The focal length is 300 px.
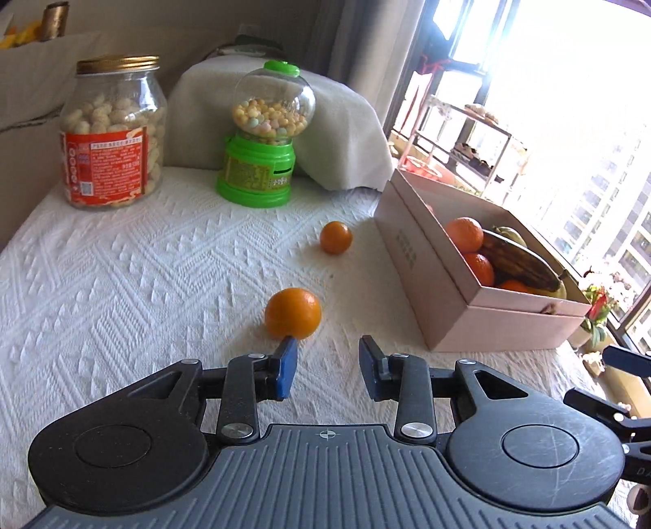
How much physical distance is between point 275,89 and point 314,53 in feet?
1.530

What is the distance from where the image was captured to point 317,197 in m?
0.361

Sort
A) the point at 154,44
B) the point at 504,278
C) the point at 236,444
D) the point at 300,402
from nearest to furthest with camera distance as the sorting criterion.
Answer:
the point at 236,444 < the point at 300,402 < the point at 504,278 < the point at 154,44

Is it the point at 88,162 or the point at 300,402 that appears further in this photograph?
the point at 88,162

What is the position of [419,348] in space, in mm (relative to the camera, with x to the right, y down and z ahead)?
(70, 59, 217)

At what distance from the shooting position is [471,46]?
2000 millimetres

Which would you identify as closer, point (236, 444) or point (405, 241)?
point (236, 444)

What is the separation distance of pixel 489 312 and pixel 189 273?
0.218 metres

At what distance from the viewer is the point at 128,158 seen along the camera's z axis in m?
0.216

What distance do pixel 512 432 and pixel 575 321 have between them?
0.283 metres

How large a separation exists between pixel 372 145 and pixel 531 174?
2123 millimetres

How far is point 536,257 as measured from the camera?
0.239m

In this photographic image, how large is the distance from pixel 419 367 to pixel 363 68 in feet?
1.766

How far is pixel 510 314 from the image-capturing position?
7.93 inches

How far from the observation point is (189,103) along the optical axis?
27.8cm

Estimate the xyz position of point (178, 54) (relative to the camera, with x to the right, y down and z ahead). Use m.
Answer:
(-0.431, -0.626, 0.645)

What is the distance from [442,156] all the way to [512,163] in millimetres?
813

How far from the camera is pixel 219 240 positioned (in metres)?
0.247

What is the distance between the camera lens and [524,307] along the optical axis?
20.2 centimetres

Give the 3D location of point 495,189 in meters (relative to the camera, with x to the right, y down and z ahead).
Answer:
(1.191, -0.561, 1.865)

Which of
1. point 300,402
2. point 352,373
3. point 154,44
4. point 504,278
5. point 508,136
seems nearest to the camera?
point 300,402

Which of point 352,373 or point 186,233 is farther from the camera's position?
point 186,233

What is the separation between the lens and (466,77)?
220.8 centimetres
